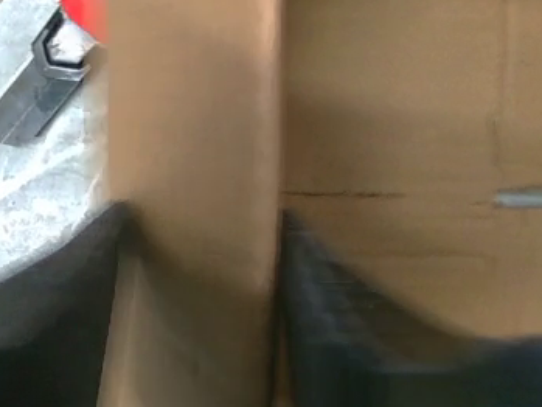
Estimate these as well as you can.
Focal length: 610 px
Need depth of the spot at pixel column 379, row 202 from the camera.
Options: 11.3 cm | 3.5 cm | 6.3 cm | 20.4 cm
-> 20.4 cm
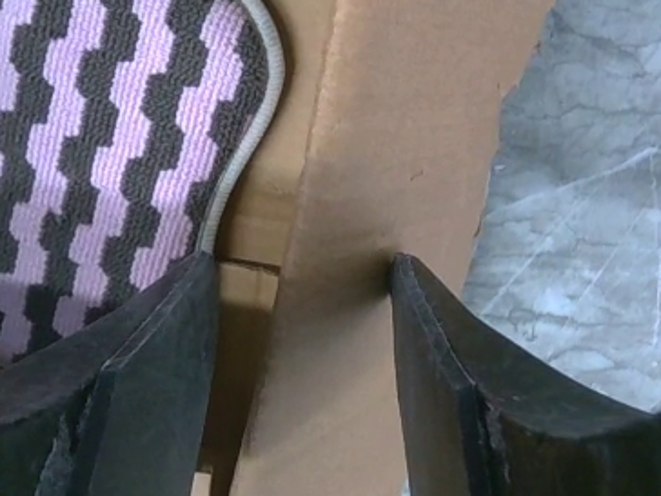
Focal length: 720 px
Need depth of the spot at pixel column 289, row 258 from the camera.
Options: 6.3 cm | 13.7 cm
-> 13.7 cm
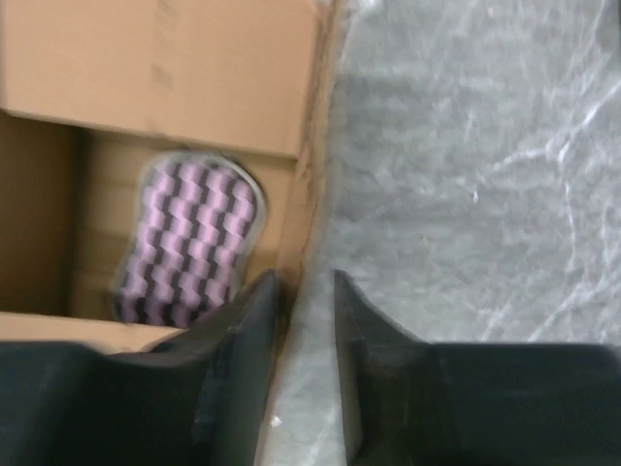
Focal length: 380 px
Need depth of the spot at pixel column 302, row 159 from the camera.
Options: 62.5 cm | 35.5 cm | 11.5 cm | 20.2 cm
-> 20.2 cm
